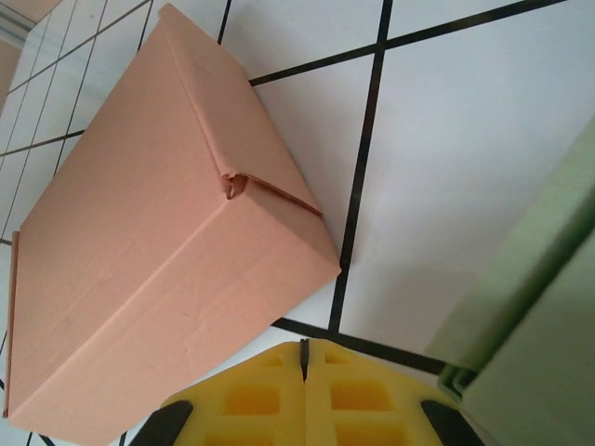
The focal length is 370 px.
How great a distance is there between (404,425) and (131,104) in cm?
14.7

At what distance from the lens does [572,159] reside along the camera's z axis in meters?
0.085

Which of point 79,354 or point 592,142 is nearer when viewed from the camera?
point 592,142

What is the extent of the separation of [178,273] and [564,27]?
0.396ft

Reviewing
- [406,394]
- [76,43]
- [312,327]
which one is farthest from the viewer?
[76,43]

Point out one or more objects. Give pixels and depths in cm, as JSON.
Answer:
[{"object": "green box", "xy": [539, 316], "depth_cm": 8.0}]

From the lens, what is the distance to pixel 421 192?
0.106 m

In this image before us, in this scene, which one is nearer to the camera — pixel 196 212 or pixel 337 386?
pixel 337 386

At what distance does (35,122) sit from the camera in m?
0.393

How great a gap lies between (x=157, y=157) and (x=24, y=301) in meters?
0.111

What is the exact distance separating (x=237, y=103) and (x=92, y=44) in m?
0.283

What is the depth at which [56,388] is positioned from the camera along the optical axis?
133 mm

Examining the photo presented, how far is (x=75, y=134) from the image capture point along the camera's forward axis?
303mm

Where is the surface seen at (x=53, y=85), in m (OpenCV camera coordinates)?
(-0.257, -0.150, 0.383)

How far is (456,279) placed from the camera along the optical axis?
0.311 feet

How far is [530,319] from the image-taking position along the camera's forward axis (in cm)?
8.2

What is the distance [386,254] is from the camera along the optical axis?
0.356ft

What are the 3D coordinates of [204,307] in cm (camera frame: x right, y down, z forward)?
(-2.9, 2.5, 11.5)
